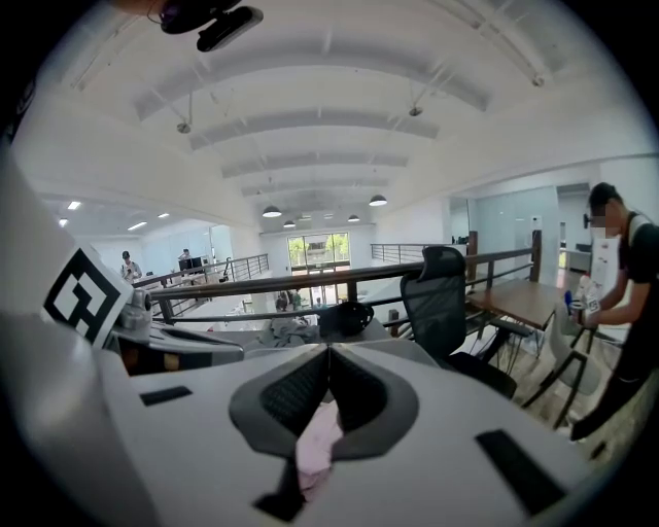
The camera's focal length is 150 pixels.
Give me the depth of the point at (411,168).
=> 3.90 m
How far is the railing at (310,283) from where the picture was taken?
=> 0.88 m
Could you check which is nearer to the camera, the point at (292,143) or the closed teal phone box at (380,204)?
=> I can't answer that: there isn't a closed teal phone box in the photo.
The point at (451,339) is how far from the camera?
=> 0.73 m
